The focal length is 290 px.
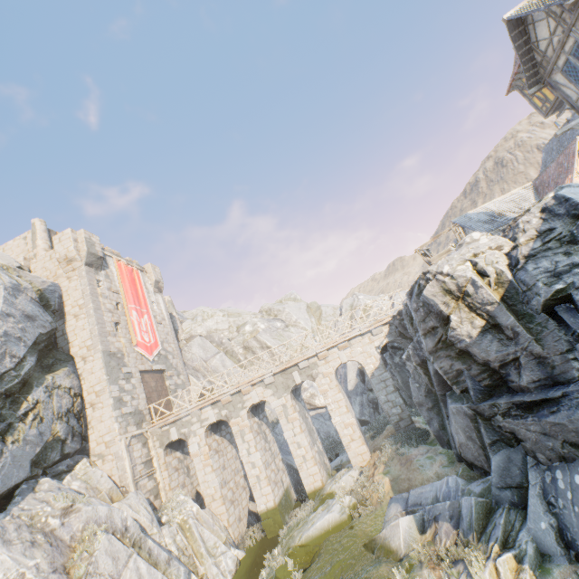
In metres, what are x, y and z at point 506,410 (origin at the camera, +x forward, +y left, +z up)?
(8.34, -6.24, -3.48)

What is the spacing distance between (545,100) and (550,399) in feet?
63.4

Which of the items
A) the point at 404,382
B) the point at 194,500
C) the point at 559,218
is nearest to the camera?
the point at 559,218

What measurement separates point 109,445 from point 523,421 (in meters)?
19.7

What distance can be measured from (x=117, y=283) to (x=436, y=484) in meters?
23.9

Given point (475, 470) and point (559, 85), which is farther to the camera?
point (559, 85)

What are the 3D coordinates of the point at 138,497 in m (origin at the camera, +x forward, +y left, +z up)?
(15.01, 7.81, -10.76)

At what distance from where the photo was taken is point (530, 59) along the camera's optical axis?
14.5 meters

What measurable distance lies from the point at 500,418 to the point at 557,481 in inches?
67.8

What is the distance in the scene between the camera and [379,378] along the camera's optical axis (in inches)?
669

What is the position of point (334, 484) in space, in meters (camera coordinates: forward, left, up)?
(15.28, -2.36, -10.29)

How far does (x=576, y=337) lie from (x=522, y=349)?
50.0 inches

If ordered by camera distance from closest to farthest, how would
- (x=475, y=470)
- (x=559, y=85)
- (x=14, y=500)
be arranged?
(x=475, y=470) < (x=14, y=500) < (x=559, y=85)

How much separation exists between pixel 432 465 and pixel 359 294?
104ft

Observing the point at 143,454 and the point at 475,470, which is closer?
the point at 475,470

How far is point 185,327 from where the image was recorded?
35.1 meters

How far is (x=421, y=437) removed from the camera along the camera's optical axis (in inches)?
572

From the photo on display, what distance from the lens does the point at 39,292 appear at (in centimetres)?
1845

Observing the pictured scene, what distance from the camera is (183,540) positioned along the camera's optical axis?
49.0 feet

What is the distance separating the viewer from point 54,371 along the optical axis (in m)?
16.8

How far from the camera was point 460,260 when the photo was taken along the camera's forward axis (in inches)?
365

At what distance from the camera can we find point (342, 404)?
17.1 metres

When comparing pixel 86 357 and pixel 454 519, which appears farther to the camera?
pixel 86 357
